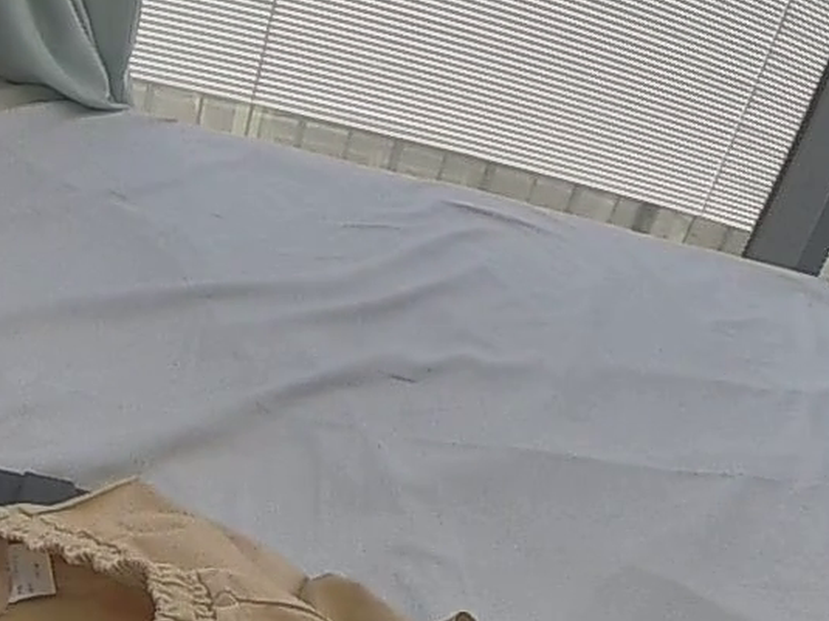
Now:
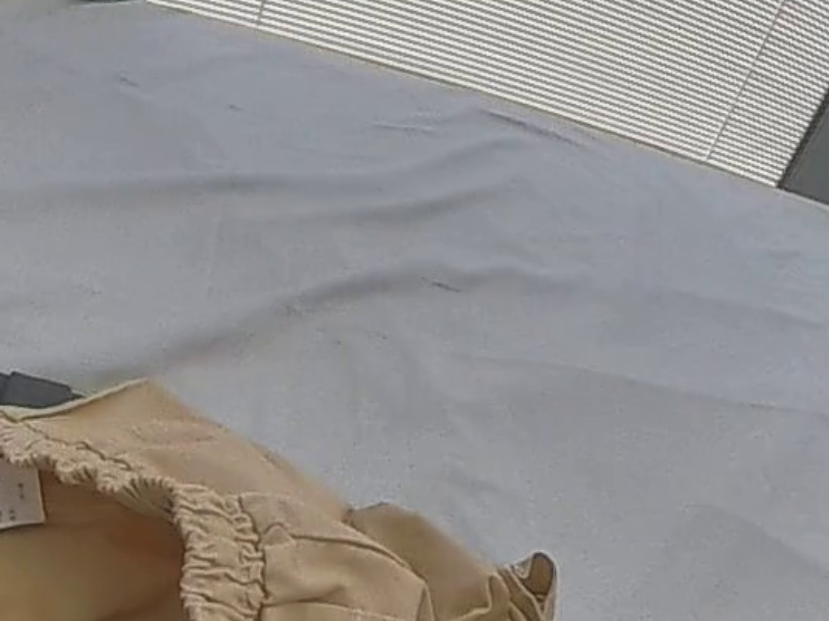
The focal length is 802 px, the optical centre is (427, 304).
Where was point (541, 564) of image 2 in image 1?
out of view
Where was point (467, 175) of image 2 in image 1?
[430, 269]
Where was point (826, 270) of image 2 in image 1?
[779, 335]
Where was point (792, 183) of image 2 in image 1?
[759, 237]
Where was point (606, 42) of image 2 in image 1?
[568, 128]
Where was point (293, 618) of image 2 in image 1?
out of view
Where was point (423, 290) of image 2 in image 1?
[382, 383]
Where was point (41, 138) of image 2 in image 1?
[43, 256]
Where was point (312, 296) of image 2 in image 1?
[281, 394]
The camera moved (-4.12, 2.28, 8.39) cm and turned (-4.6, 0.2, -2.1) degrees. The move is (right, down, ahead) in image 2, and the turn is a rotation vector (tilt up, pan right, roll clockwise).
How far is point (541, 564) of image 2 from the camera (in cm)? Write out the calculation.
Match in image 1: out of view, so can't triangulate
Depth by eye ≈ 37.3 cm
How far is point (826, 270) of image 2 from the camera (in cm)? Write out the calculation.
Match in image 1: (779, 335)
Lens distortion: too large to triangulate
Depth by eye ≈ 104.8 cm
